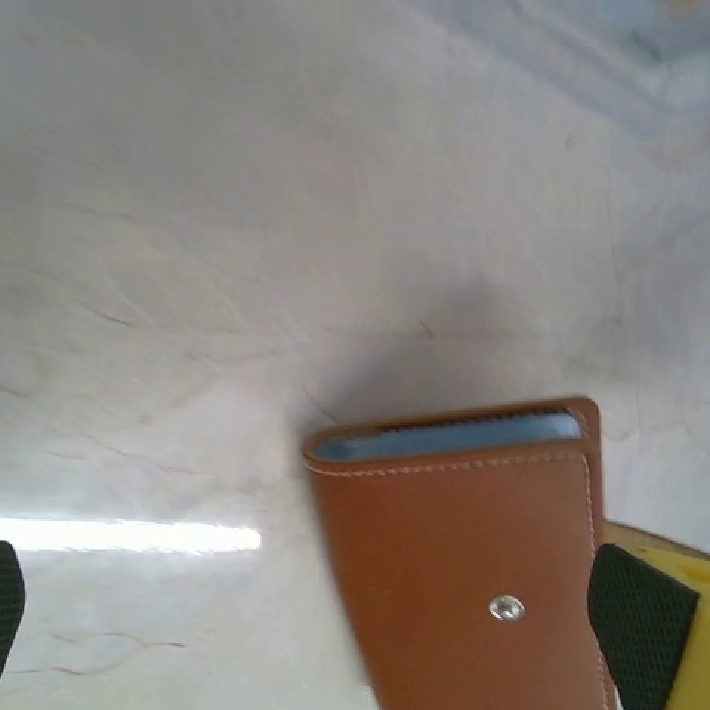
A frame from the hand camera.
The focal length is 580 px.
To approach the metal snap from its side facing away from the gripper, should you come in from the right or left, in the camera's view?

right

Which side should I shove the metal snap from, left or right, so it slides out of the frame across the more distant side edge?

right

